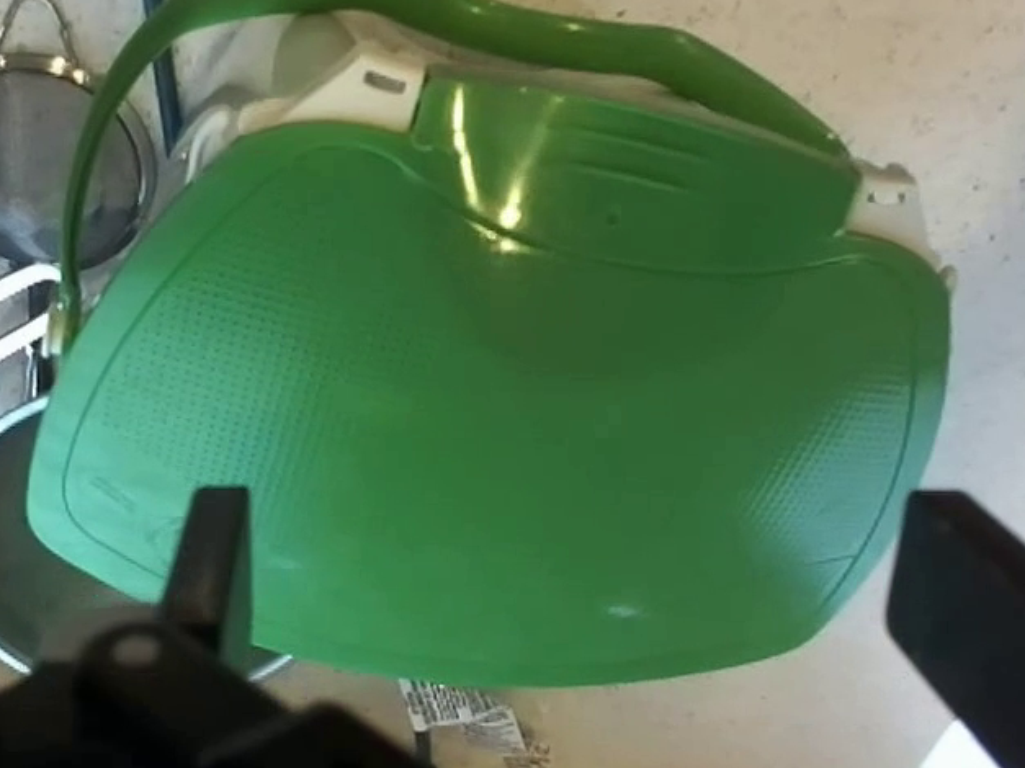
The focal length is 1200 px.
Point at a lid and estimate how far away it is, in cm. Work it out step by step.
Location: (497, 417)
Edges: (58, 388), (943, 365)
Size in the image = √((943 - 58)² + (388 - 365)²) = 885 px
Real size ≈ 24.5 cm
Depth = focal length · real size / size in the image = 1200 · 24.5 / 885 = 33.2 cm
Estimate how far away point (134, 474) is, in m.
0.352
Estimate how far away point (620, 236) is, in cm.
29.9
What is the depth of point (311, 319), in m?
0.315
